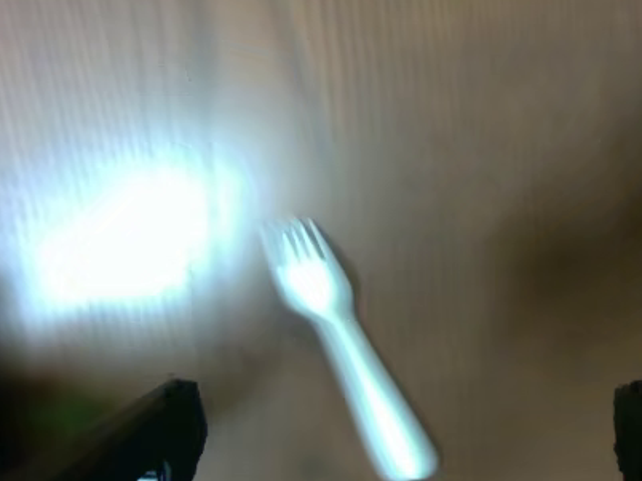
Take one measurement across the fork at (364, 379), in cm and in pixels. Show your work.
Physical span ≈ 16.3 cm
Edges: (279, 223), (418, 478)
Apparent span = √((418 − 279)² + (478 − 223)²) = 290 px
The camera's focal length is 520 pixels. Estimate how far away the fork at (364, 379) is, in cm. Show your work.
Distance from the camera = focal length × physical span ÷ apparent span = 520 × 16.3 ÷ 290 = 29.2 cm
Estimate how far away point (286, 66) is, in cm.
26.2
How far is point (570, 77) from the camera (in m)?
0.27
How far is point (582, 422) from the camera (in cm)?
29.3
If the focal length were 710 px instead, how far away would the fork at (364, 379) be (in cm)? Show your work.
Distance from the camera = focal length × physical span ÷ apparent span = 710 × 16.3 ÷ 290 = 39.9 cm
